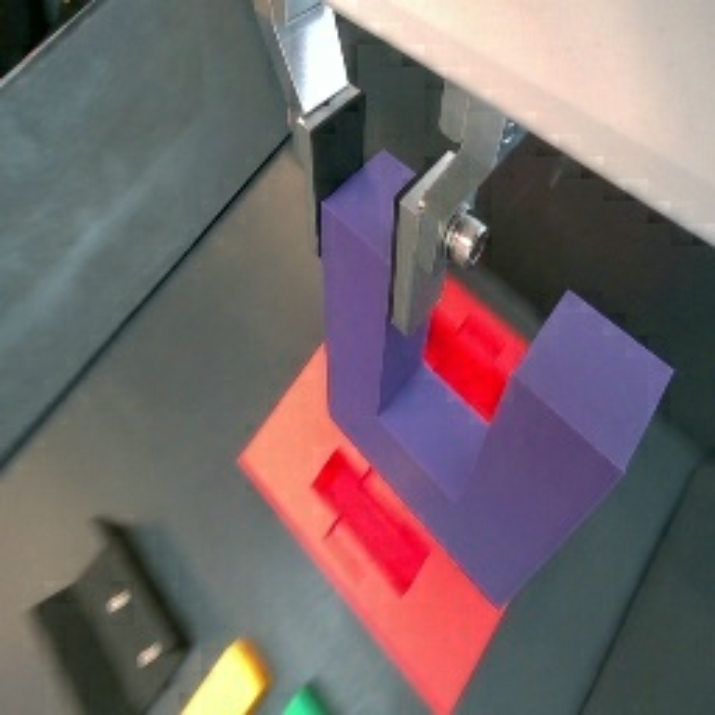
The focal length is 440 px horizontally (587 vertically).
**Quick one: the surface at (303, 205) or the surface at (492, 143), which is farther out from the camera?**
The surface at (303, 205).

**does the camera sit more than 33 cm from the surface at (182, 244)
Reply YES or NO.**
YES.

**Is it the surface at (57, 601) or the surface at (269, 266) that's farther from the camera?**
The surface at (269, 266).

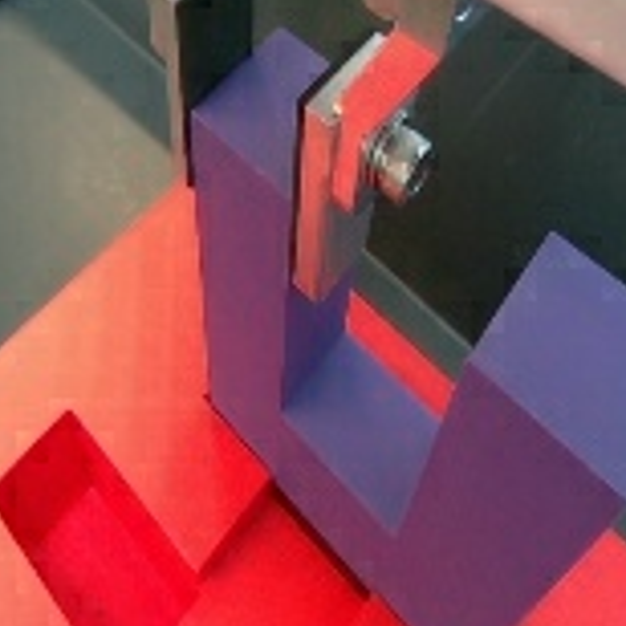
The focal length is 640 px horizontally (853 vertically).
**Quick one: the surface at (363, 477) or the surface at (546, 445), which is farther out from the camera?**
The surface at (363, 477).

**does the camera sit more than 6.3 cm from the surface at (408, 136)
Reply YES or NO.**
YES.

**Is it the surface at (115, 205) or the surface at (453, 436) that's farther from the camera?**
The surface at (115, 205).

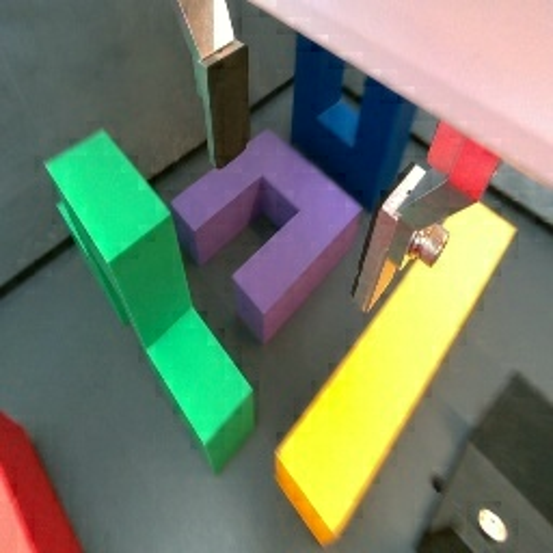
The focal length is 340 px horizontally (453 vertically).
**Quick one: the surface at (387, 180) or the surface at (251, 497), which is farther out from the camera?**
The surface at (387, 180).

**does the camera sit more than 50 cm from the surface at (81, 424)
Reply YES or NO.**
NO.

**Is it the surface at (199, 137) or the surface at (37, 346) that's farther from the camera?**
The surface at (199, 137).

